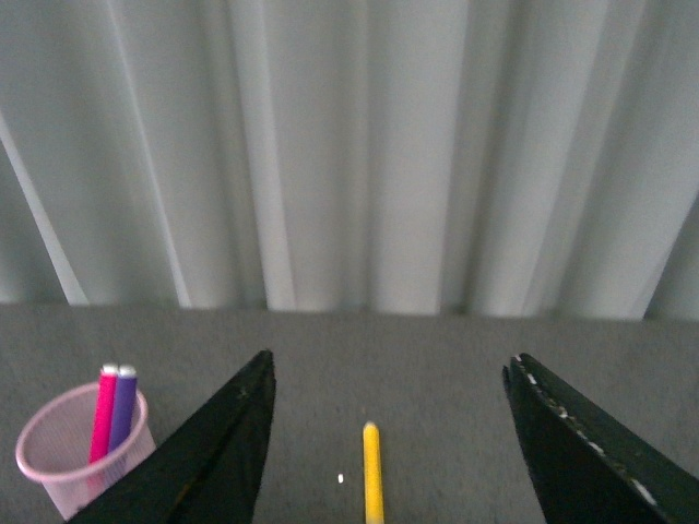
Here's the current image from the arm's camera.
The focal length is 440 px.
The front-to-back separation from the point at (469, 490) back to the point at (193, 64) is 81 mm.
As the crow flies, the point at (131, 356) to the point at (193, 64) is 363 mm.
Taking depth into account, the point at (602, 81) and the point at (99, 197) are 634 mm apart.
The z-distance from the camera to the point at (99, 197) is 582 mm.
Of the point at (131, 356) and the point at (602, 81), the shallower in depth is the point at (602, 81).
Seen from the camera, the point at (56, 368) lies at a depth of 535 mm.
